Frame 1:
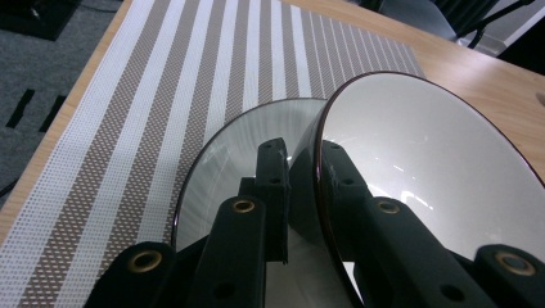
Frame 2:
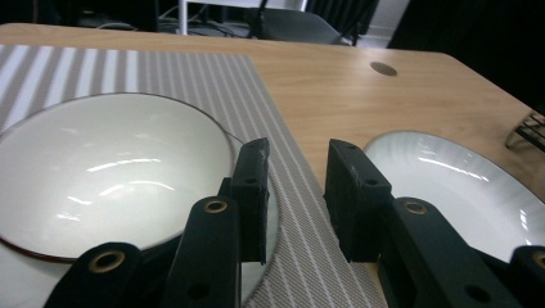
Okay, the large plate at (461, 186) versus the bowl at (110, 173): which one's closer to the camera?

bowl

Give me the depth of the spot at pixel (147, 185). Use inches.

7.7

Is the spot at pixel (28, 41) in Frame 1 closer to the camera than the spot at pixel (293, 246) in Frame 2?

no

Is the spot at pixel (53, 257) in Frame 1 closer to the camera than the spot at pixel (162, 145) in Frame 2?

yes

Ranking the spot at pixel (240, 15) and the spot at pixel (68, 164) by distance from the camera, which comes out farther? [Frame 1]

spot at pixel (240, 15)

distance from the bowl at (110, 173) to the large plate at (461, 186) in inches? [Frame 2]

12.2

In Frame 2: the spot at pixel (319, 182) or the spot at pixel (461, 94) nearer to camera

spot at pixel (319, 182)

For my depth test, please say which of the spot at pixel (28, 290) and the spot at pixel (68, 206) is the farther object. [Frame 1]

spot at pixel (68, 206)

